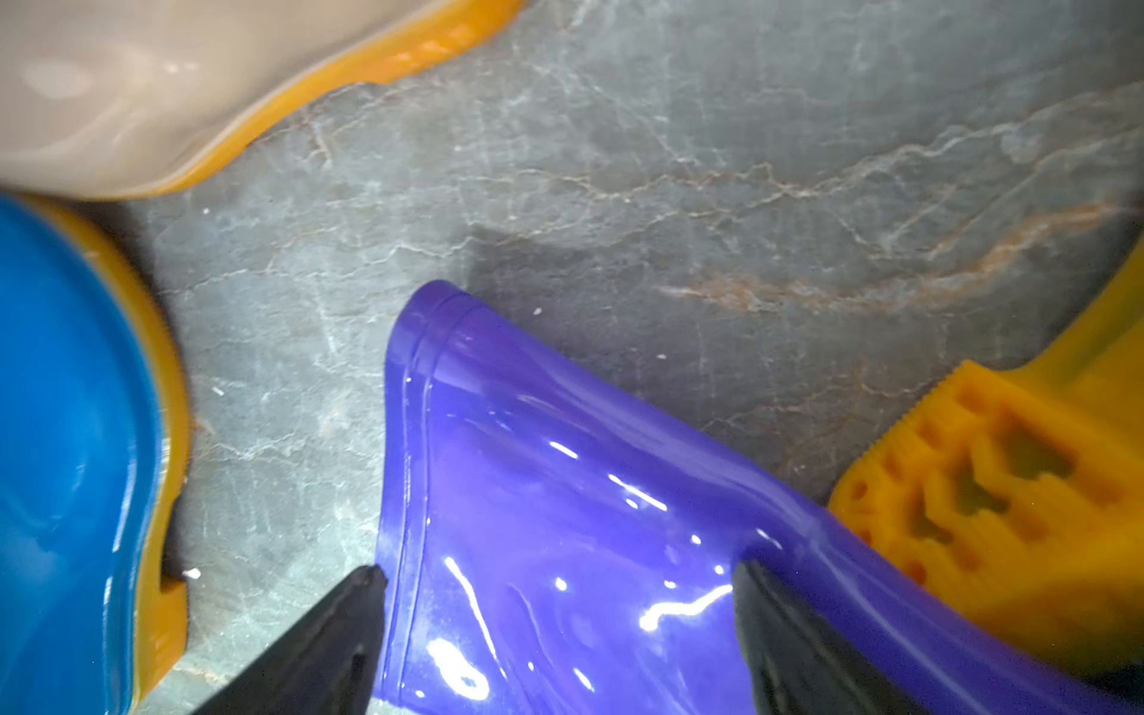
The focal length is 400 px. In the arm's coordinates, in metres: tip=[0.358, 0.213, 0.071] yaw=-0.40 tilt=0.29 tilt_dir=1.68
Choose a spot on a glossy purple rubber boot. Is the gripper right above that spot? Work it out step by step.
Glossy purple rubber boot: at (574, 519)
Where the gripper would land: (575, 513)
Offset right in the image ≈ 0.000 m
Offset up in the image ≈ -0.002 m
Image right, in the arm's axes = (cos(yaw), sin(yaw)) = (cos(-0.40), sin(-0.40)) = (0.921, -0.389)
Image up, in the arm's axes = (-sin(yaw), cos(yaw)) = (0.389, 0.921)
Move = offset right × image right + offset up × image up = 0.000 × (0.921, -0.389) + (-0.002) × (0.389, 0.921) = (-0.001, -0.002) m
New position = tip + move = (0.358, 0.213) + (-0.001, -0.002) = (0.357, 0.211) m
Length of the move = √((-0.001)² + (-0.002)²) = 0.002 m
Lined up (within 0.02 m)? 0.002 < 0.02, so yes
